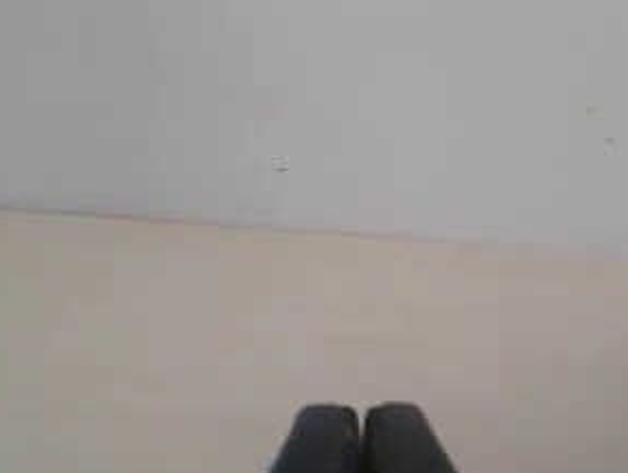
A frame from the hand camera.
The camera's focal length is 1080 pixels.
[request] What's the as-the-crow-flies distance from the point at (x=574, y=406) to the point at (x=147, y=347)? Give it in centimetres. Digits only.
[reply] 22.4
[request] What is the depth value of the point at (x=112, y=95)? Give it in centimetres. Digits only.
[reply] 69.8
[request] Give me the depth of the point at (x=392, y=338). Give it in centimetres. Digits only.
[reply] 59.7
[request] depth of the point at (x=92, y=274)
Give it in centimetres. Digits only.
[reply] 65.6
